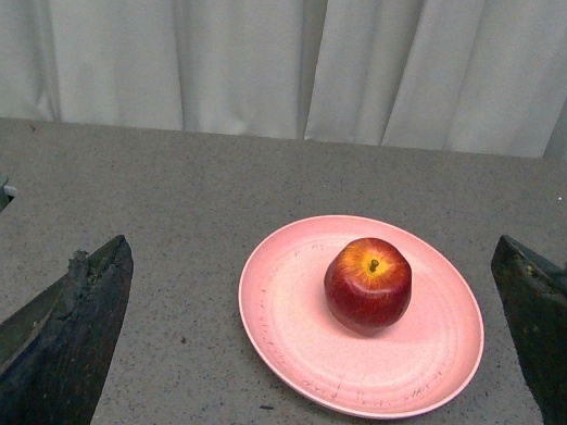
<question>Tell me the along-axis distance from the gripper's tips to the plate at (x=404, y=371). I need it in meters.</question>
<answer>0.159 m</answer>
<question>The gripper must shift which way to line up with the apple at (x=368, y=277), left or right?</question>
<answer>right</answer>
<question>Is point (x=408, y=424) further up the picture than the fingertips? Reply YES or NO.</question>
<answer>NO</answer>
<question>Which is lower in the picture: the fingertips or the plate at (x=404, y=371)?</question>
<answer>the plate at (x=404, y=371)</answer>
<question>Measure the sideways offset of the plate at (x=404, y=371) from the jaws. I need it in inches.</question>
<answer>right by 4.3 in</answer>
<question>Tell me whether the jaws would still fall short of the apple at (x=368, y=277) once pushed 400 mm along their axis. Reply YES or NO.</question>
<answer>NO</answer>
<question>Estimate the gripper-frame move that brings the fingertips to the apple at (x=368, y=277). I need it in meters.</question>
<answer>right by 0.077 m, down by 0.198 m, forward by 0.197 m</answer>
